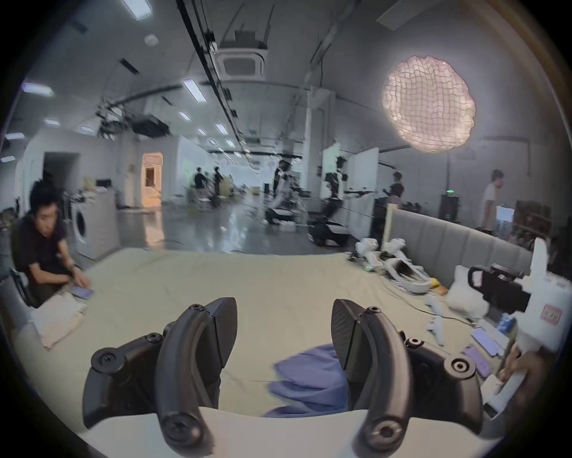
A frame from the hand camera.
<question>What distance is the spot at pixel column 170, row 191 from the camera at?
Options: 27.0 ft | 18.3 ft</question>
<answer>18.3 ft</answer>
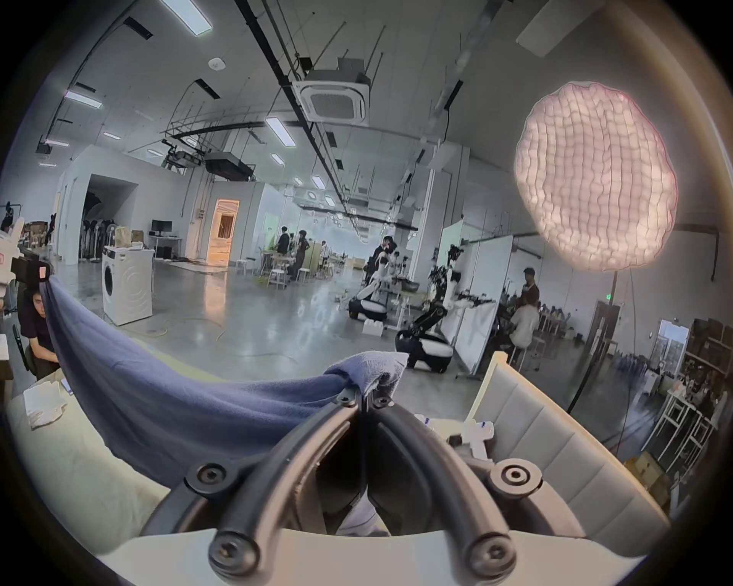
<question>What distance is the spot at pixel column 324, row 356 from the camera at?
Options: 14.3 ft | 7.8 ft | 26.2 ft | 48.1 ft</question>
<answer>7.8 ft</answer>
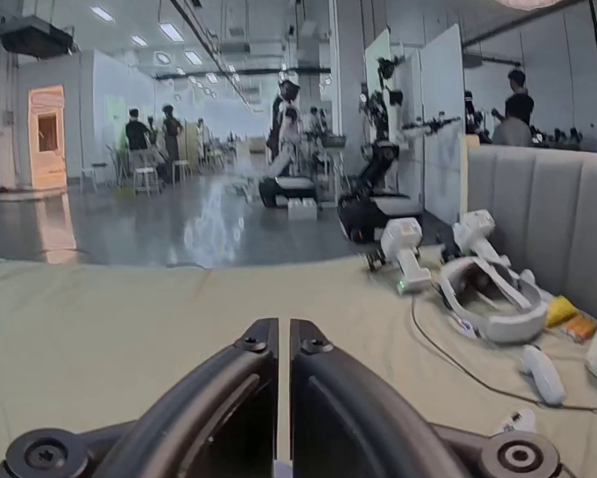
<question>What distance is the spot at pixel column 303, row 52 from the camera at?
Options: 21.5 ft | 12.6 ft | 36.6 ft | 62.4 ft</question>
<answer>21.5 ft</answer>
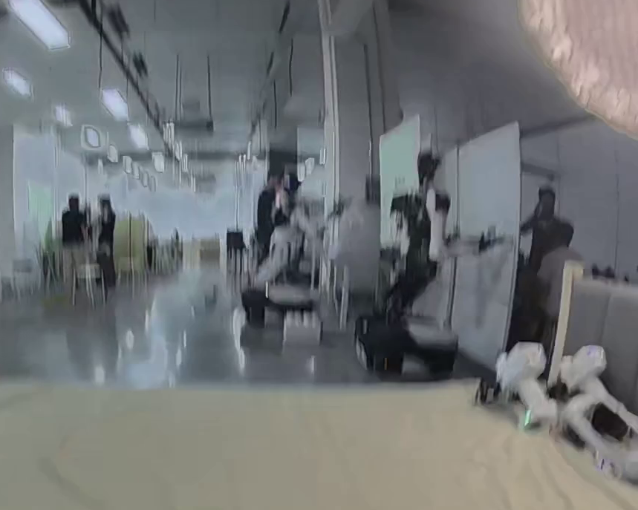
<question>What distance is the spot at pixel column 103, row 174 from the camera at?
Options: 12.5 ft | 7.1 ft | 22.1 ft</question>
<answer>22.1 ft</answer>
